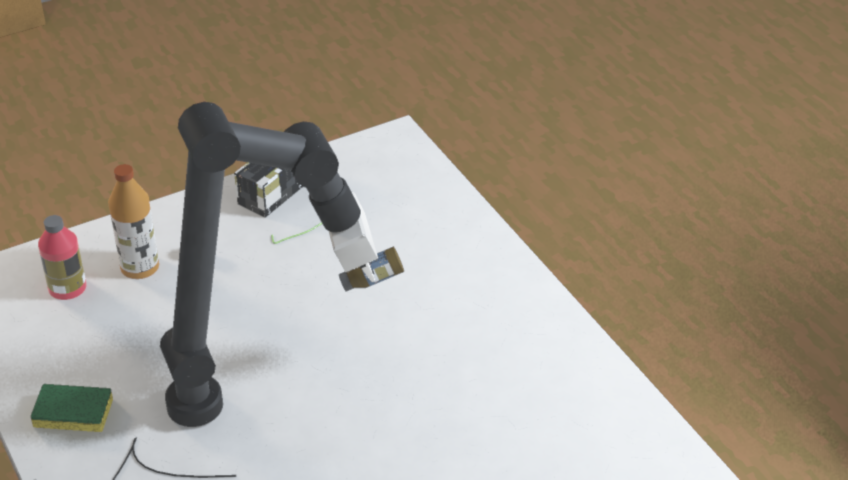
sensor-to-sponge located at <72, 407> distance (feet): 8
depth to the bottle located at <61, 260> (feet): 8
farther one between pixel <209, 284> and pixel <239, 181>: pixel <239, 181>
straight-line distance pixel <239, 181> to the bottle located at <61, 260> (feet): 1
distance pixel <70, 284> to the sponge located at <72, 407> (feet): 1
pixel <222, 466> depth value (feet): 7
